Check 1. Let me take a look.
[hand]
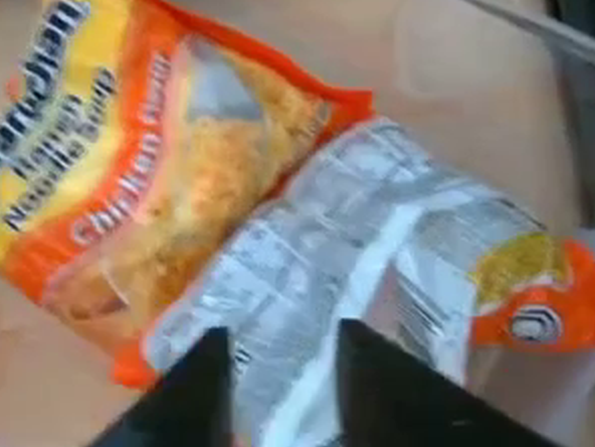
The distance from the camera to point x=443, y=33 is 0.258m.
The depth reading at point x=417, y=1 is 0.260m.
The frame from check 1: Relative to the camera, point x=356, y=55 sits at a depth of 0.260m.
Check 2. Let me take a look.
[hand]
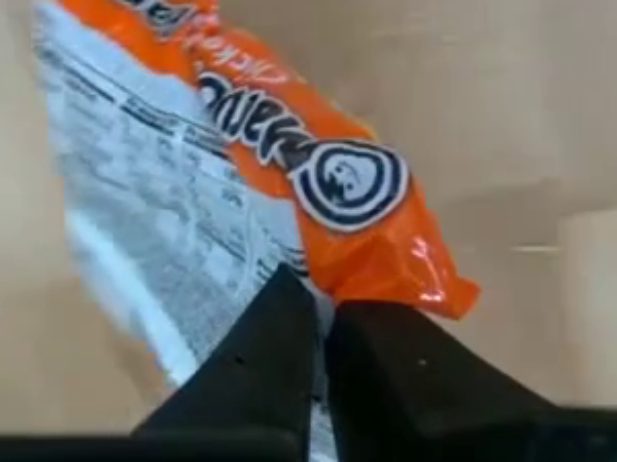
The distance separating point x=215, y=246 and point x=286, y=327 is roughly 0.042m.
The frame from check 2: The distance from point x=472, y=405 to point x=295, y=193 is 0.045m.
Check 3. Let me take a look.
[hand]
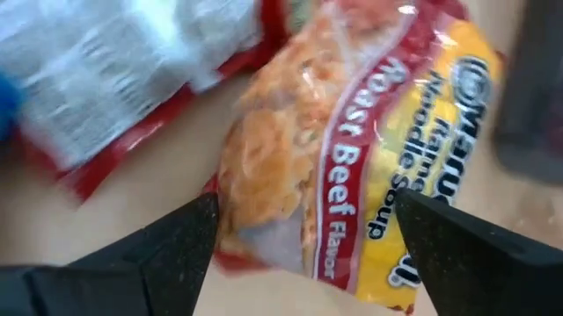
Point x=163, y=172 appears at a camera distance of 0.114m.
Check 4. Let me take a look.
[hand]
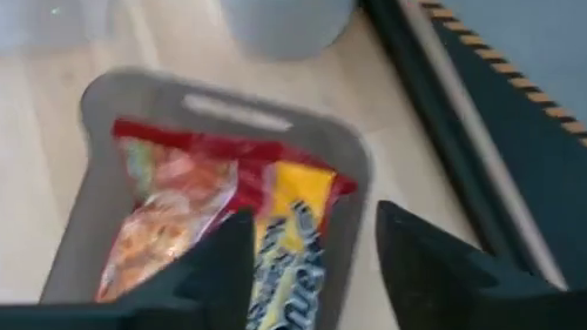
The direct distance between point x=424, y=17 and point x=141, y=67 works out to 0.194m.
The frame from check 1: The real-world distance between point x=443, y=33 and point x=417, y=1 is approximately 0.016m.
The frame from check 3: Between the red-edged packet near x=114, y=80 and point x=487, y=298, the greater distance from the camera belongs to the red-edged packet near x=114, y=80.
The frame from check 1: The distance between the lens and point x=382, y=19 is 0.260m.
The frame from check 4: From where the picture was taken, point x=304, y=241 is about 0.163m away.
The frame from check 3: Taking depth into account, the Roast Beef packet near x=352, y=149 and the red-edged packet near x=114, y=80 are 0.078m apart.
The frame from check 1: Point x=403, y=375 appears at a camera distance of 0.084m.
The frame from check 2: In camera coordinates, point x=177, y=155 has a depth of 0.118m.
